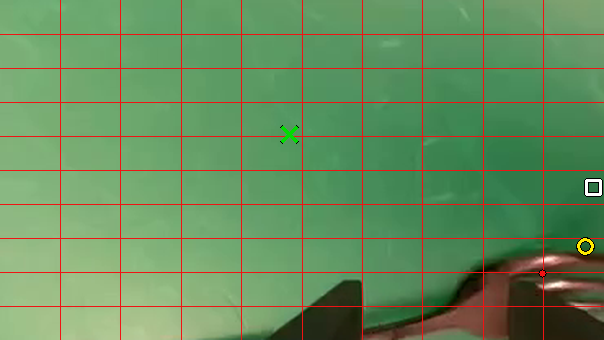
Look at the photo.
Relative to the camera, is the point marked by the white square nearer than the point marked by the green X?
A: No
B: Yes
B
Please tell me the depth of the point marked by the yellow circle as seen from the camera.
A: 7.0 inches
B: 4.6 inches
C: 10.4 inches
B
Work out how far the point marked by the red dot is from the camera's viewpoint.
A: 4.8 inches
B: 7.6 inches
A
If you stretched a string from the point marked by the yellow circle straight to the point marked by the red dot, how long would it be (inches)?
0.5 inches
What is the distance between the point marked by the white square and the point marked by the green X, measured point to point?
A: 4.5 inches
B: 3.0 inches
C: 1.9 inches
B
